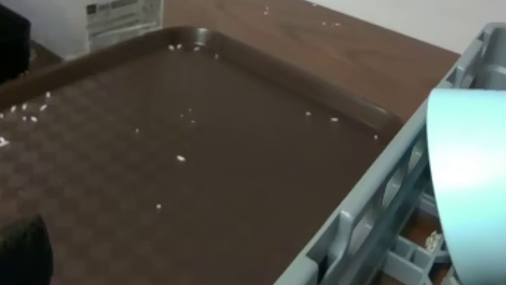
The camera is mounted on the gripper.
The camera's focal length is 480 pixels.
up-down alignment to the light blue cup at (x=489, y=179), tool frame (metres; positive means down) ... 0.07
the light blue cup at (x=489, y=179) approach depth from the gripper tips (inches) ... 5
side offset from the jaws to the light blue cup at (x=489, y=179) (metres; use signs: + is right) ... 0.09
